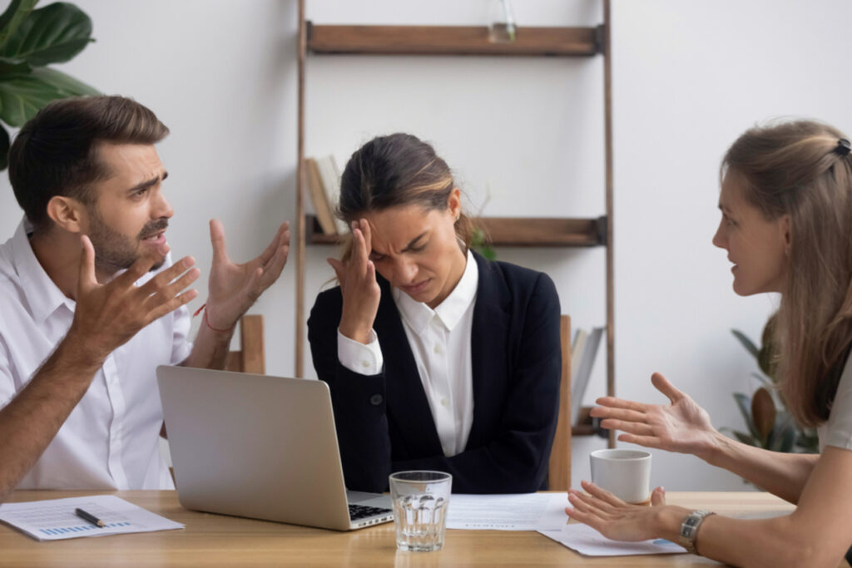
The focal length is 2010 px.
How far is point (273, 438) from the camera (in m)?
2.829
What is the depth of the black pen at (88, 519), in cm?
283.2
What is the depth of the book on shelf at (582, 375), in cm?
434.6
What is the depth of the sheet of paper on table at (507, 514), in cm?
290.3
